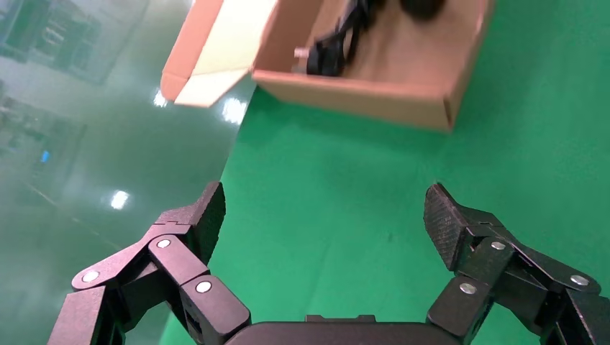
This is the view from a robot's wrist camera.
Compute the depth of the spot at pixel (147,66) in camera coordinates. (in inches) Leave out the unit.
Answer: 18.3
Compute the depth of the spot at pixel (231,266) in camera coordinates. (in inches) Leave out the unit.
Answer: 12.2
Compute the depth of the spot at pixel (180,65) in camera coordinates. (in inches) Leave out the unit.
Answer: 16.4
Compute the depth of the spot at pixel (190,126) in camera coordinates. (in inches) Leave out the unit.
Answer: 15.2
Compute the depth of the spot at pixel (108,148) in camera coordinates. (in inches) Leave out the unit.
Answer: 18.4
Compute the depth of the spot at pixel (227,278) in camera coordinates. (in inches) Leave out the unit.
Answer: 12.2
